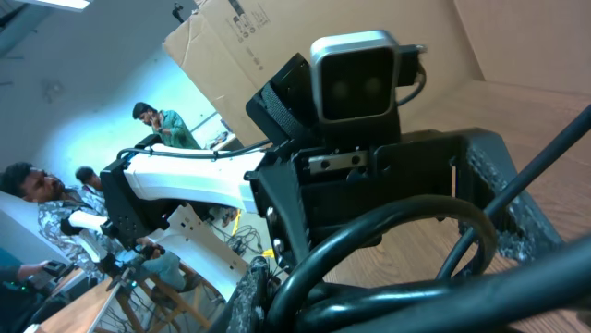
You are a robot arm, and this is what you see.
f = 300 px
From the camera, how far is the spot at (x=165, y=233)? Answer in millimetres. Use a full sentence.
From the viewpoint of this photo, the spot at (x=165, y=233) is 426 millimeters away.
Looking at this photo, what's the depth of the spot at (x=62, y=100)? Answer in millimetres. Use a full sentence.
Along the camera's viewing axis, the spot at (x=62, y=100) is 3464 millimeters out.
Can you tell if the spot at (x=524, y=143) is closer to the camera than the spot at (x=100, y=139)? Reply YES or NO.
YES
Is the spot at (x=383, y=127) farther from the camera than the spot at (x=94, y=81), or is it the other way around? Use a full sentence.
In terms of distance to the camera, between the spot at (x=383, y=127) and the spot at (x=94, y=81) the larger belongs to the spot at (x=94, y=81).
